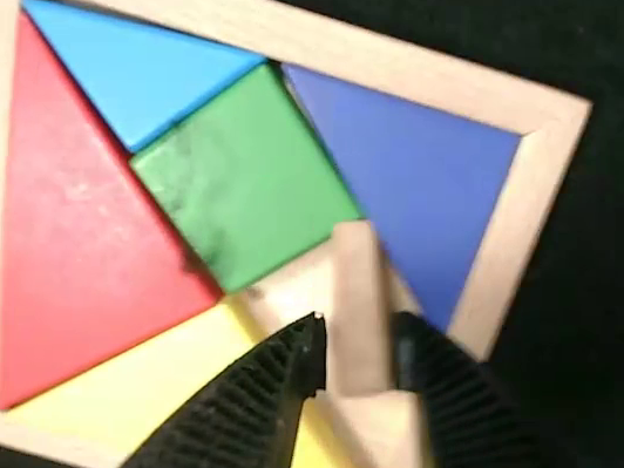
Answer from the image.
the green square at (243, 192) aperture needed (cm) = 4
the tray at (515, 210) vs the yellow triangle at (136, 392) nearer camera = tray
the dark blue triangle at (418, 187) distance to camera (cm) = 11
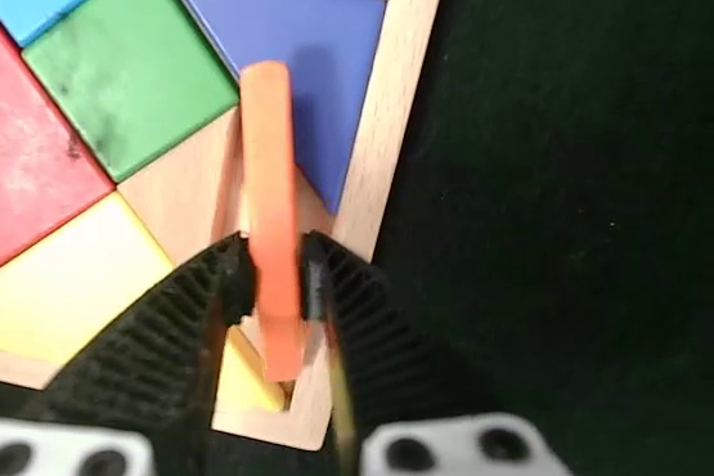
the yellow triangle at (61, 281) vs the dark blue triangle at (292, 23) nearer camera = dark blue triangle
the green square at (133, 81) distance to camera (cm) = 13
